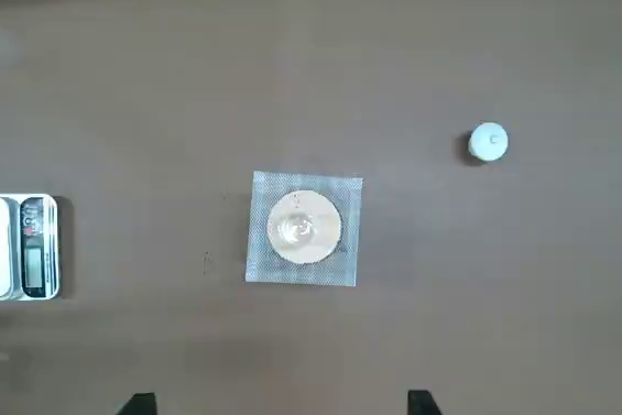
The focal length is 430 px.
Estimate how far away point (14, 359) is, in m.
0.612
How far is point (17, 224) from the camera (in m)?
0.583
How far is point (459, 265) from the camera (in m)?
0.614
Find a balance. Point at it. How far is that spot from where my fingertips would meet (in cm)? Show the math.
Where the fingertips would meet: at (286, 394), depth ≈ 15.6 cm
Balance: at (8, 231), depth ≈ 57.7 cm
Ahead = object depth − fingertip depth = 57.7 − 15.6 = 42.1 cm
Right of the fingertips ≈ -40.3 cm
Down from the fingertips ≈ -7.3 cm
Straight-line distance = √(ahead² + right² + down²) = √(42.1² + (-40.3)² + (-7.3)²) = 58.7 cm
